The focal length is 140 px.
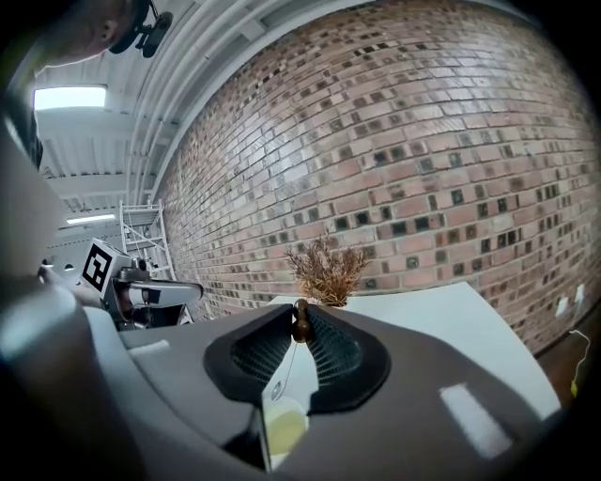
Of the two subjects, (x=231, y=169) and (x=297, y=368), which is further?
(x=231, y=169)

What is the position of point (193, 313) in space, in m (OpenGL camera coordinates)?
(-1.461, -1.035, -1.525)

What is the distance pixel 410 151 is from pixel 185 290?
64.9 centimetres

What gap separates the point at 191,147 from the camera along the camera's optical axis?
968 millimetres

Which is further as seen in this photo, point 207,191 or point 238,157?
point 207,191

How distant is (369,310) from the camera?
39.6 cm

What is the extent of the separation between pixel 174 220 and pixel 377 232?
1965mm

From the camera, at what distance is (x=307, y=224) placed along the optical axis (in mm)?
559

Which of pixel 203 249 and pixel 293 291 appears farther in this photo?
pixel 203 249

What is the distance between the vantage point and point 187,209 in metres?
1.090

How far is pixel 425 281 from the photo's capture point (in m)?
0.377

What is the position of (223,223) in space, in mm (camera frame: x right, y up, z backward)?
(-490, 91, -824)

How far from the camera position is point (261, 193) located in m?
0.645

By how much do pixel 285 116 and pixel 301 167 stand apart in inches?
11.00

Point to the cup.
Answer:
(284, 427)

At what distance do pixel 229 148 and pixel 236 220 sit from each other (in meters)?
0.440

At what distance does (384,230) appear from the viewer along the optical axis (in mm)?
429

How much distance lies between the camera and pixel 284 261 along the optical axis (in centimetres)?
64.1
